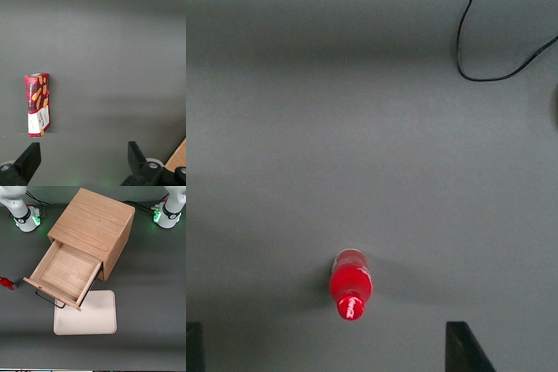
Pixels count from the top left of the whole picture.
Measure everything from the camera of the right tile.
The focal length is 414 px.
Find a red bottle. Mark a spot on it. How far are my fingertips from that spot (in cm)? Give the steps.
Where the fingertips would meet: pixel (320, 329), depth ≈ 15.5 cm
Red bottle: pixel (351, 285), depth ≈ 46.0 cm
Forward = object depth - fingertip depth = 46.0 - 15.5 = 30.5 cm
Right of the fingertips ≈ 1.5 cm
Down from the fingertips ≈ 5.6 cm
Total distance = √(forward² + right² + down²) = √(30.5² + 1.5² + 5.6²) = 31.0 cm
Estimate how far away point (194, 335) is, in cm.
13.9
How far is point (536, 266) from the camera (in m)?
0.610
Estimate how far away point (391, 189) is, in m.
0.604
